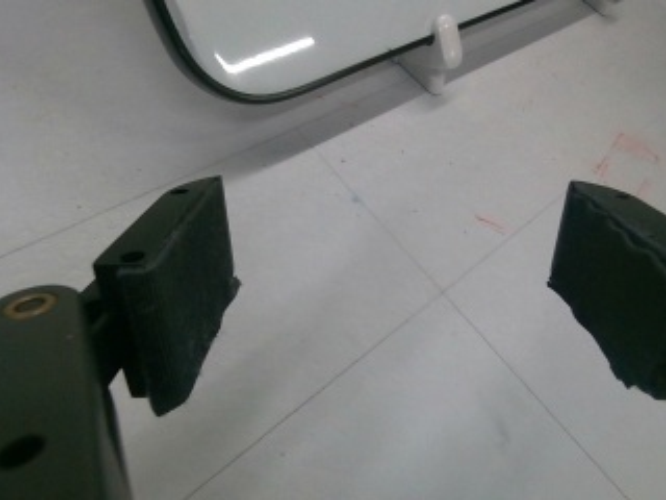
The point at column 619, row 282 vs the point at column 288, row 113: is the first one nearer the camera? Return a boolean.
true
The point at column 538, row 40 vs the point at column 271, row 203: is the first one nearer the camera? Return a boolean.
false
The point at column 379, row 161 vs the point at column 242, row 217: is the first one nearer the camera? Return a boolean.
false
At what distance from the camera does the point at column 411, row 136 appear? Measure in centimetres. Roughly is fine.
around 20 cm
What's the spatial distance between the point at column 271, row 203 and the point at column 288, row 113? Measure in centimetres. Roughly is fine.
around 5 cm
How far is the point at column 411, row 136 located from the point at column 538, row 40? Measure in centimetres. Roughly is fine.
around 13 cm
